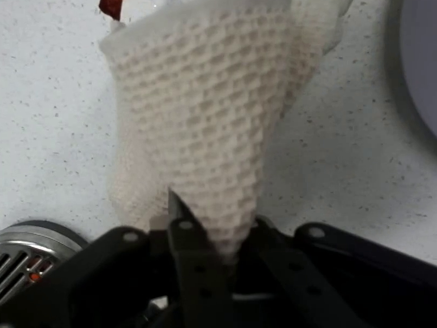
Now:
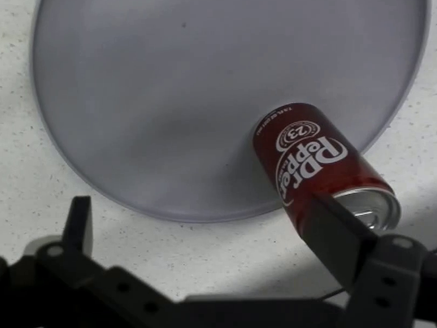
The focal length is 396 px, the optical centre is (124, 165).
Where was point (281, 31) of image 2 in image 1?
out of view
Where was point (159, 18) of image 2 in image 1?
out of view
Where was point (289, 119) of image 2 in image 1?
out of view
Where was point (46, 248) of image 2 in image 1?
on the gripper
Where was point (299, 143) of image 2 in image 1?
out of view
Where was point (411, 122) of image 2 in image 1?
out of view
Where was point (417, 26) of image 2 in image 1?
out of view
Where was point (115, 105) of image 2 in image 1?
out of view
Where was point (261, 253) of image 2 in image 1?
out of view
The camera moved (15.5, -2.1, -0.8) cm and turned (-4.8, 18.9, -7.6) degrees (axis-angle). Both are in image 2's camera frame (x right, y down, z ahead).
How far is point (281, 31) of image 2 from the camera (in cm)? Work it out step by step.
In image 1: out of view, so can't triangulate
Estimated depth ~ 26.9 cm
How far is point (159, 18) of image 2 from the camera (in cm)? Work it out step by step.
In image 1: out of view, so can't triangulate
Estimated depth ~ 26.5 cm
